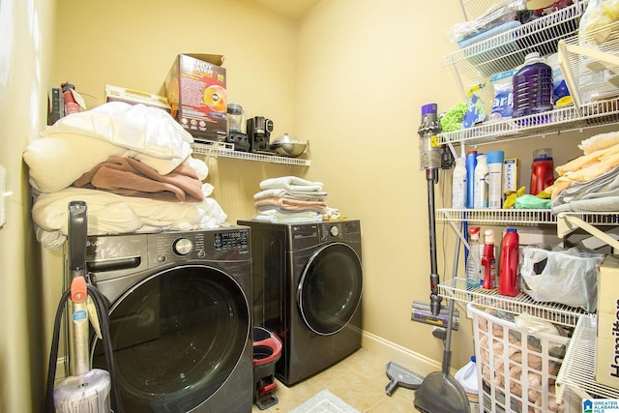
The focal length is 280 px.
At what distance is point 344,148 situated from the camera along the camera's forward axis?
225 centimetres

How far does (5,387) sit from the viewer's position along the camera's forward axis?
55cm

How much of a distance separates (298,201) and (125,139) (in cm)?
107

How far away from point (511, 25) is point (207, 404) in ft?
6.60

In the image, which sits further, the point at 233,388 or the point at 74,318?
the point at 233,388

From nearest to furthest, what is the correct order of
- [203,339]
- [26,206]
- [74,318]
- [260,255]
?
[74,318]
[26,206]
[203,339]
[260,255]

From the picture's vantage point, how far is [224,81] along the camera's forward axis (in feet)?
6.03

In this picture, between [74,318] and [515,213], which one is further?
[515,213]

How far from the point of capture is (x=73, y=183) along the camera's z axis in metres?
1.02

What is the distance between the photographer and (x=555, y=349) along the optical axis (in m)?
1.02

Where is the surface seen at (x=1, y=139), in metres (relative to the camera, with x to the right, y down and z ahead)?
(-0.61, -0.13, 0.55)

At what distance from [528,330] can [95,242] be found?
159 centimetres

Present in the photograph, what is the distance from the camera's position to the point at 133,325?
1.00 meters

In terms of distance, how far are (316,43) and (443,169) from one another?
5.56 ft

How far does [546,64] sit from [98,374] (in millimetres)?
1815

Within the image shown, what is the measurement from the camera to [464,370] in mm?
1441

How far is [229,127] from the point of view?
2.06 m

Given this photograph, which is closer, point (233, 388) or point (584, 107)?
point (584, 107)

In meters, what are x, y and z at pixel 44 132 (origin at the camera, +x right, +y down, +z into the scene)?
(-0.87, -0.24, 0.91)

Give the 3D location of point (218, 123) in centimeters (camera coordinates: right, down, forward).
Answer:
(-59, -54, 180)

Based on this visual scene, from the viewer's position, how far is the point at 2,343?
540mm

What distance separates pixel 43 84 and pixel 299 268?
1.39 meters

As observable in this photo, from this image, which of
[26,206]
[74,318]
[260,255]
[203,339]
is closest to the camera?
[74,318]
